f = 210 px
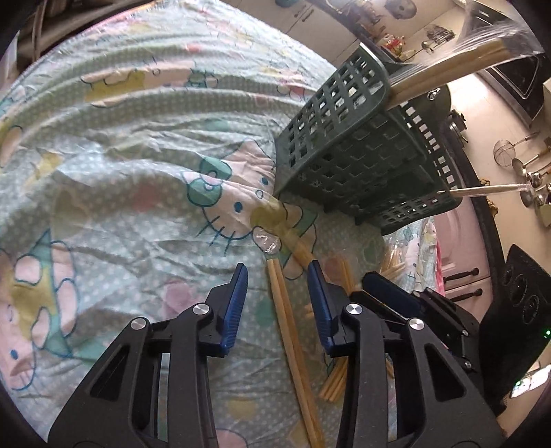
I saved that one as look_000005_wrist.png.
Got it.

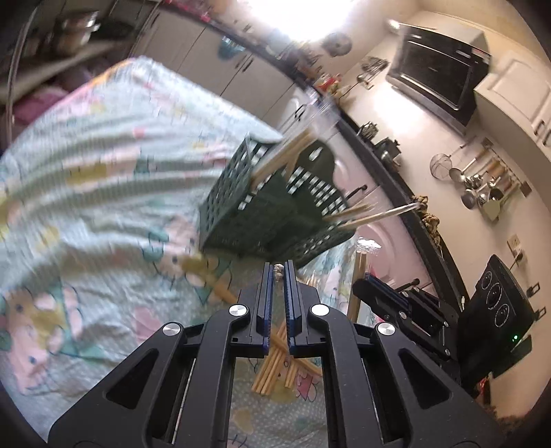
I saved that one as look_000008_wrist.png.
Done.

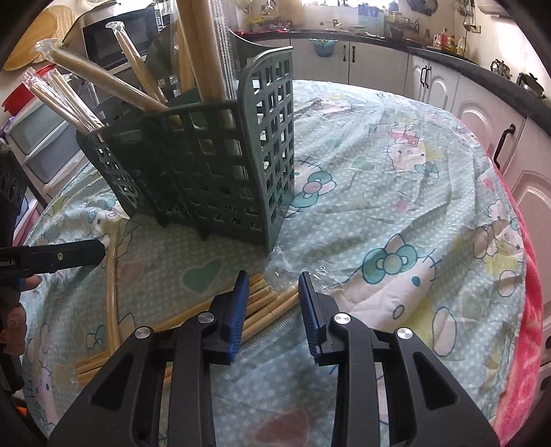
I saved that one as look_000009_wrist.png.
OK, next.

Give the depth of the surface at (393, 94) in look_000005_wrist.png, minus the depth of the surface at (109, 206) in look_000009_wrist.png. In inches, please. -4.8 in
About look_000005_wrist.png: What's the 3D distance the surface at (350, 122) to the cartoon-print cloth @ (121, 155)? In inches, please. 5.7 in
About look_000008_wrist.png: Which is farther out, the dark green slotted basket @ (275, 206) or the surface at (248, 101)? the surface at (248, 101)
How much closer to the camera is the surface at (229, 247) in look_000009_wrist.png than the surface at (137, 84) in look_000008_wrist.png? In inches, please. 6.6 in
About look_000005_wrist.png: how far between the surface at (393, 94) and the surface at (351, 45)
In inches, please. 63.6 in
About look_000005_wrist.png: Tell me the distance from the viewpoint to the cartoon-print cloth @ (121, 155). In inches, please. 4.2 in
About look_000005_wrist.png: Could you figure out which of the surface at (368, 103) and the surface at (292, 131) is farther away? the surface at (292, 131)
